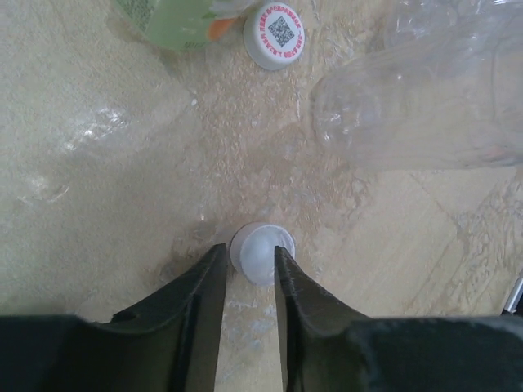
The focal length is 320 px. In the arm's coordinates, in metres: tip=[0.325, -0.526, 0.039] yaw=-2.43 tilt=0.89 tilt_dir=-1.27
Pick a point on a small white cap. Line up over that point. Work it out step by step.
Small white cap: pixel (253, 244)
Going straight down, the gripper lands at: (242, 248)
Offset right in the picture ≈ 0.006 m
Offset up in the picture ≈ 0.001 m
Picture right, in the arm's axes = (cos(yaw), sin(yaw)) = (cos(-2.43), sin(-2.43)) = (-0.757, -0.653)
Picture up, in the arm's axes = (-sin(yaw), cos(yaw)) = (0.653, -0.757)
Move = offset right * picture right + offset up * picture up = 0.006 * (-0.757, -0.653) + 0.001 * (0.653, -0.757) = (-0.004, -0.005) m
Goal = tip + move = (0.325, -0.526) + (-0.004, -0.005) = (0.321, -0.531) m
Length of the move = sqrt((-0.004)^2 + (-0.005)^2) = 0.006 m
Lined up before the move (within 0.02 m)? 0.006 < 0.02, so yes
